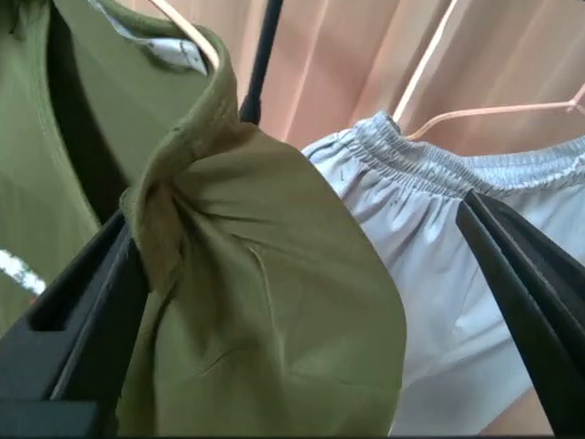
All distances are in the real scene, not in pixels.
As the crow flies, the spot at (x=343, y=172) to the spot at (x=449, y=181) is 9.9 cm.
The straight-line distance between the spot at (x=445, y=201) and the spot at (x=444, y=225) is 2.6 cm.
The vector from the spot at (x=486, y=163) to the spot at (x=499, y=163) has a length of 1.6 cm.
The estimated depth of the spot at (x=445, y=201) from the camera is 38.9 cm.
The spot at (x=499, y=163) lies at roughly 40.4 cm from the camera.
